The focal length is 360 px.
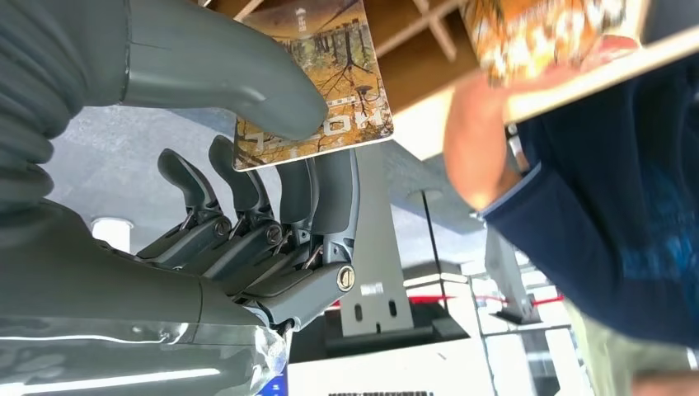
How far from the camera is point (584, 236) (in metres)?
0.395

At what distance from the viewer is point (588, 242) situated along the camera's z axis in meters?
0.395

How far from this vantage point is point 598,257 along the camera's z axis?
15.51 inches

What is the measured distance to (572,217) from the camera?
15.54 inches

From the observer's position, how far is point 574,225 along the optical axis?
395 millimetres

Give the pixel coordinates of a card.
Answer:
(317,82)

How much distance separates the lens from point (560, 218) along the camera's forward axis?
395 millimetres
